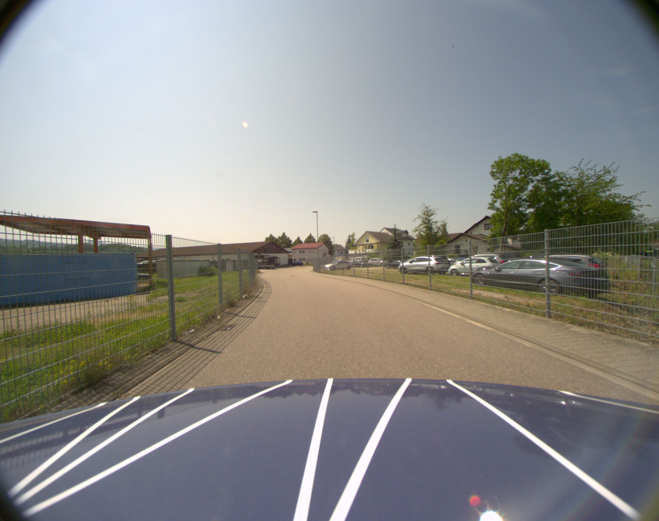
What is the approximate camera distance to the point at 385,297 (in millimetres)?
9817

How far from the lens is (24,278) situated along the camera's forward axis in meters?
11.9

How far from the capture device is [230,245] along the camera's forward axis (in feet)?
204

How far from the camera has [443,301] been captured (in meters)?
8.25

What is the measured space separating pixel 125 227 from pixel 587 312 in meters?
23.8

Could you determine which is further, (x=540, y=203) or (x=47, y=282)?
(x=540, y=203)

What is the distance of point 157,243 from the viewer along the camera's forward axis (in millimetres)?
4253

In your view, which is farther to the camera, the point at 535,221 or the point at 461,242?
the point at 461,242

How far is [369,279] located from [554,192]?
109 feet

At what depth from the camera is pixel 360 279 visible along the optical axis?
1817 centimetres

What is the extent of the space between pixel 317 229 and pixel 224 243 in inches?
1863

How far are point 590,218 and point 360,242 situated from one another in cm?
4606

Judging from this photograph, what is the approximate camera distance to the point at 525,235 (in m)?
34.1

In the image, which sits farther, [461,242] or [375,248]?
[375,248]

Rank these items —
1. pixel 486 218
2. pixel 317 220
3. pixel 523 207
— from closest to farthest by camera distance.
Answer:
pixel 317 220 → pixel 523 207 → pixel 486 218

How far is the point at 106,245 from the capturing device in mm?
3238

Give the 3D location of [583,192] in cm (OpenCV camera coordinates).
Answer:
(3228, -901, 2953)

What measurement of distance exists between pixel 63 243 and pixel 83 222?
17.7 m

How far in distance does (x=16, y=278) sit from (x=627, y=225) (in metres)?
56.6

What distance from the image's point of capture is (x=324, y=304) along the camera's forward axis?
28.9ft

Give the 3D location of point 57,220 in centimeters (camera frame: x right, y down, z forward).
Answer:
(-1664, -256, 1409)

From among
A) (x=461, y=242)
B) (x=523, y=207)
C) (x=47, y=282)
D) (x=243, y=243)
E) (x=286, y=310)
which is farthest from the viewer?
(x=243, y=243)

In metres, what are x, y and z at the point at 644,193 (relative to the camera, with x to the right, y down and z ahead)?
(38.10, -8.39, 28.13)
